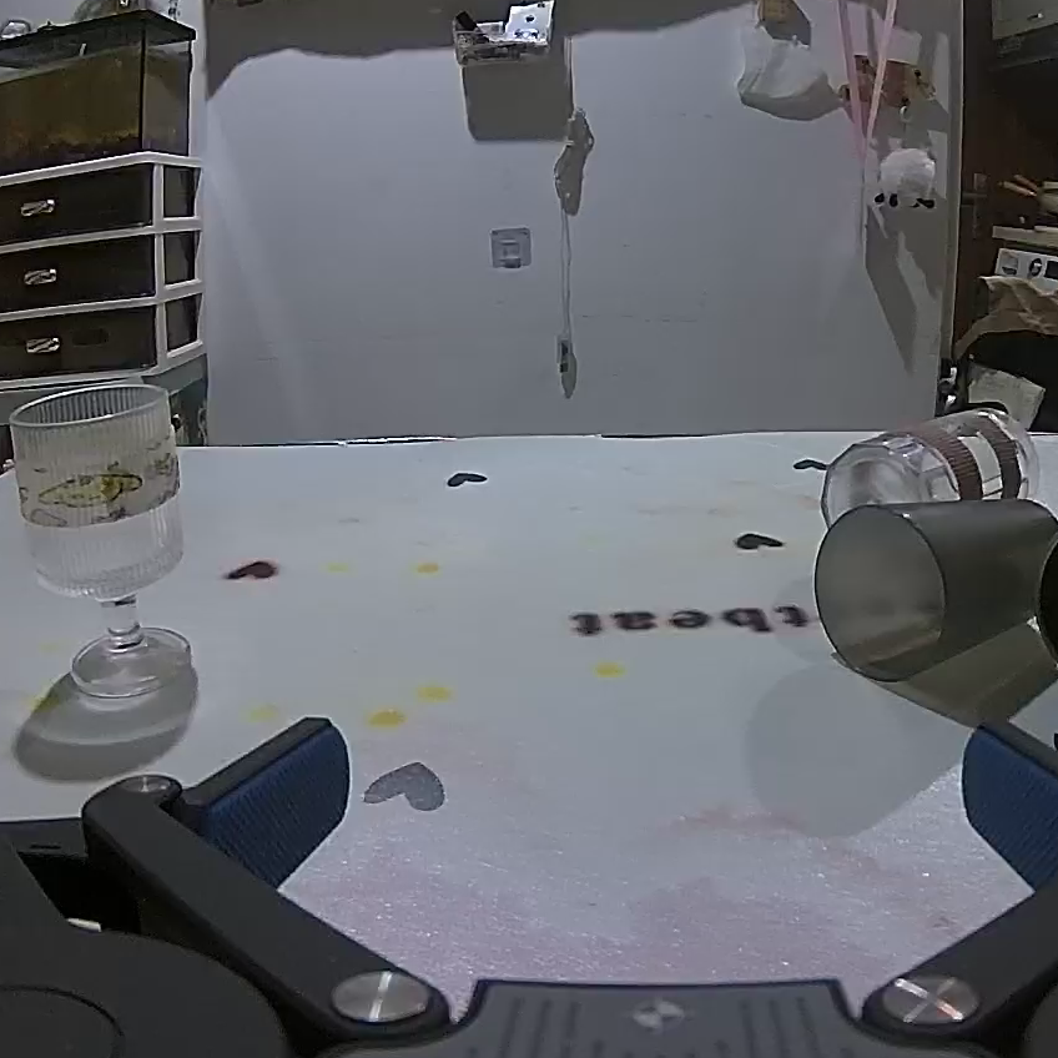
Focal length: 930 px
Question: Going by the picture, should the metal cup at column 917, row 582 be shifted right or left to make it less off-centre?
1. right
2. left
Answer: 2.

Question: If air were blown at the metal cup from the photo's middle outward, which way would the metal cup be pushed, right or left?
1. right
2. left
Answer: 1.

